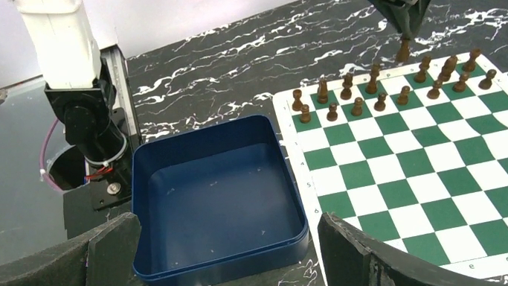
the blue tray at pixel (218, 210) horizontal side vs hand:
Left
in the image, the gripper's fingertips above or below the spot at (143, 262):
Above
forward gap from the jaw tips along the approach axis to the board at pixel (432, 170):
177 millimetres
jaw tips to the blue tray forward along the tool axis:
154 millimetres
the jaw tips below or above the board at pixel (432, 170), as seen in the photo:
Below
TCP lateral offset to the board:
242 millimetres to the right
